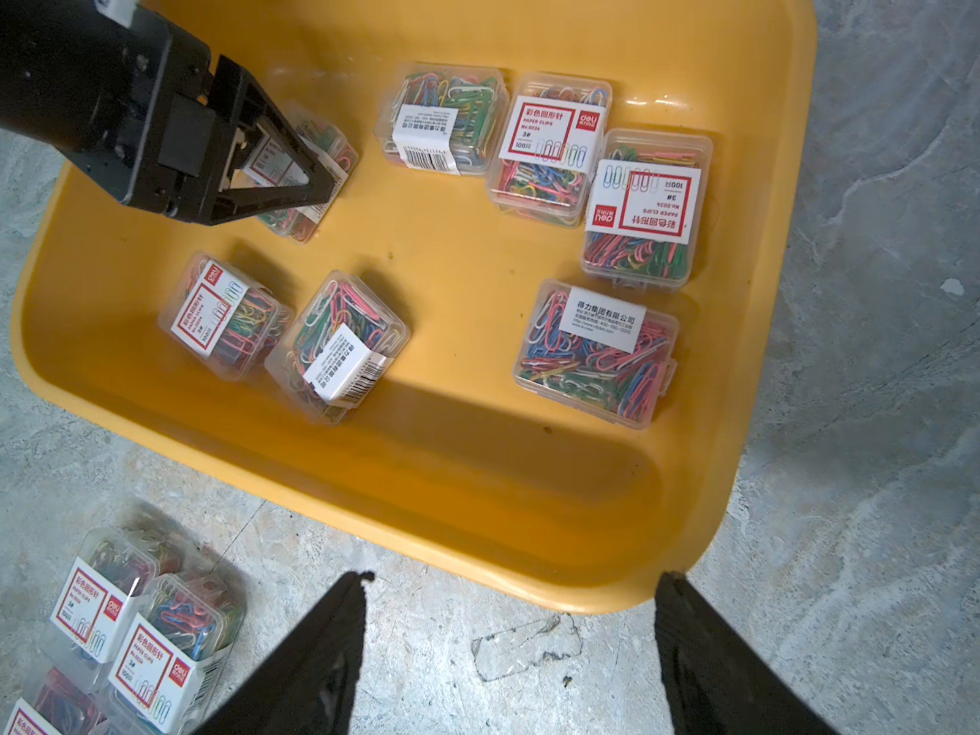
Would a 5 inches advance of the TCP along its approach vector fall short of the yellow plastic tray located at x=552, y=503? No.
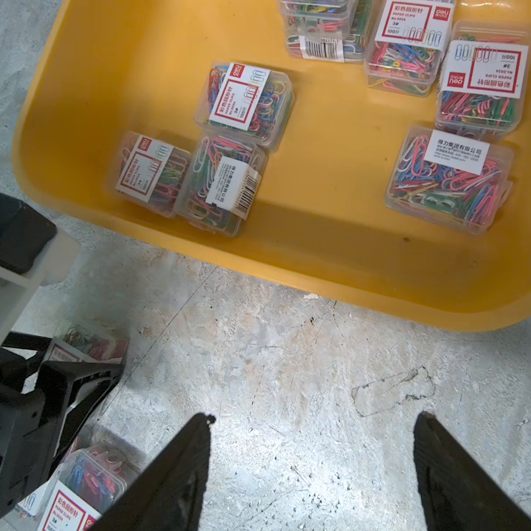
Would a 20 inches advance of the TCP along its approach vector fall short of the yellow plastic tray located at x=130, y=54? No.
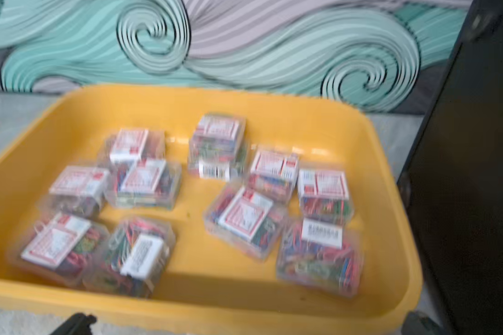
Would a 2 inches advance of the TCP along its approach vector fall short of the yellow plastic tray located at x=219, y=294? Yes.
